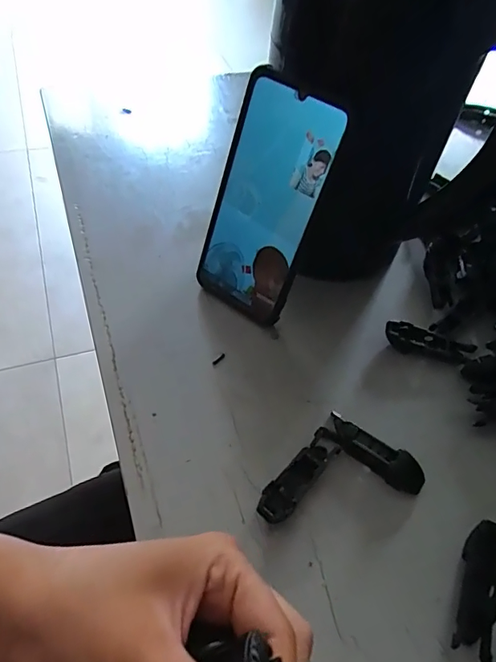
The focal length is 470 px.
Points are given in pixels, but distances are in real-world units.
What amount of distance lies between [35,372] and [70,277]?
0.270 meters

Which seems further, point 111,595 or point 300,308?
point 300,308

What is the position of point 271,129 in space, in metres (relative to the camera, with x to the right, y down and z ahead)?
(0.015, -0.131, 0.303)

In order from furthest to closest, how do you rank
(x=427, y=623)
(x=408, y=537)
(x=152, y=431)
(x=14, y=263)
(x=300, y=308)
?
(x=14, y=263) → (x=300, y=308) → (x=152, y=431) → (x=408, y=537) → (x=427, y=623)

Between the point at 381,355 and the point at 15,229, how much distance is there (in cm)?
125.7

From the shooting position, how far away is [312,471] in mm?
295

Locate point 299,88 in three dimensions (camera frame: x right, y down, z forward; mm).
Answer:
(32, -149, 287)

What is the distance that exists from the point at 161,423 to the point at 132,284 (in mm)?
127

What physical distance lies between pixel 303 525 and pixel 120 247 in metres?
0.274

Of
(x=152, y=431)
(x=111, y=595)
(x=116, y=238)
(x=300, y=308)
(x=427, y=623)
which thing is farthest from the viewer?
(x=116, y=238)

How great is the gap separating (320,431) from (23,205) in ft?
4.234

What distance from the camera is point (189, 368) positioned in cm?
34.3

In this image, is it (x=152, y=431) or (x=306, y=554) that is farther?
(x=152, y=431)

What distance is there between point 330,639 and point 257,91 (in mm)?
322

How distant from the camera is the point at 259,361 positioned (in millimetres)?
352

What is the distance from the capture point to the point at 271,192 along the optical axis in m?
0.324

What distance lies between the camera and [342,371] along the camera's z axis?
1.167 feet

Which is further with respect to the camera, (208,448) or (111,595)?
(208,448)

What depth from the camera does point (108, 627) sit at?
0.162 metres

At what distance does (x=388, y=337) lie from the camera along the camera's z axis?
1.201ft

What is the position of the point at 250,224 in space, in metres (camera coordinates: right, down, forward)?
(0.002, -0.078, 0.343)

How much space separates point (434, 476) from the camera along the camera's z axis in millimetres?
314

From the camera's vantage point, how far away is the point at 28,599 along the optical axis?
17.4cm
